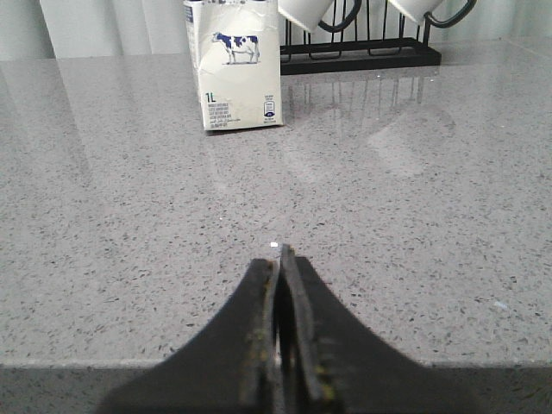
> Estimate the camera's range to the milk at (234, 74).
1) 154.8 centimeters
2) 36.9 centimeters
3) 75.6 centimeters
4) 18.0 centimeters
2
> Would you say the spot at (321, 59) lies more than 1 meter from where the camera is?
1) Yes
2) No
2
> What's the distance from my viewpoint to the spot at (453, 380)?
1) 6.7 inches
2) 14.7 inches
1
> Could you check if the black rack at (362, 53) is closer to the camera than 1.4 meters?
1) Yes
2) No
1
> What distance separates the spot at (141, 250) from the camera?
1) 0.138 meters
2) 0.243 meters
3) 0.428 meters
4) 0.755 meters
2
